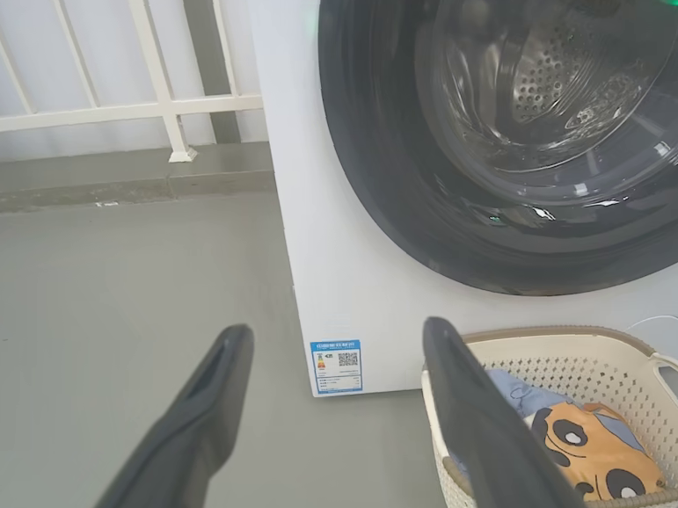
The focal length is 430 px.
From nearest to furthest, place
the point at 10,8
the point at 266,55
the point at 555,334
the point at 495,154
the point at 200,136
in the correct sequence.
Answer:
the point at 266,55, the point at 495,154, the point at 555,334, the point at 10,8, the point at 200,136

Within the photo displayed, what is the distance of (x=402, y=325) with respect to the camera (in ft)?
1.768

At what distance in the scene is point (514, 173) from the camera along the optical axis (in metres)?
0.462

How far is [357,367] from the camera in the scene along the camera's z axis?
22.74 inches

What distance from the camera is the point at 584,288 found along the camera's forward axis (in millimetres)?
473

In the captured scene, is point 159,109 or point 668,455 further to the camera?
point 159,109

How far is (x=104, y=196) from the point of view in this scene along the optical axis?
120.5cm

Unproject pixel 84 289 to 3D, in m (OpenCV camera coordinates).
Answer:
(-0.521, 0.074, 0.898)

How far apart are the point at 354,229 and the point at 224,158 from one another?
87.9 centimetres

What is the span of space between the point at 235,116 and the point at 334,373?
940mm

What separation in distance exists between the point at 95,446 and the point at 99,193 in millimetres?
800

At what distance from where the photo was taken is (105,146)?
4.241 feet

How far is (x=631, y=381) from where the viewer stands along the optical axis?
0.521 meters

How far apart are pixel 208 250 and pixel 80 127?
0.636 meters

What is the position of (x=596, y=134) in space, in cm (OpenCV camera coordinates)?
(27.7, -12.8, 46.1)

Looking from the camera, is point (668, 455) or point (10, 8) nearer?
point (668, 455)

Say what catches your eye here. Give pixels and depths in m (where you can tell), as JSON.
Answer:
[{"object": "white washing machine", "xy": [350, 301], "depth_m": 0.513}, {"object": "white railing", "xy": [7, 115], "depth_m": 1.121}, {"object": "clothes", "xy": [592, 458], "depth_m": 0.447}, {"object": "cream basket", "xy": [676, 475]}]

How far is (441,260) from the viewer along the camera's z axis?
0.451 m
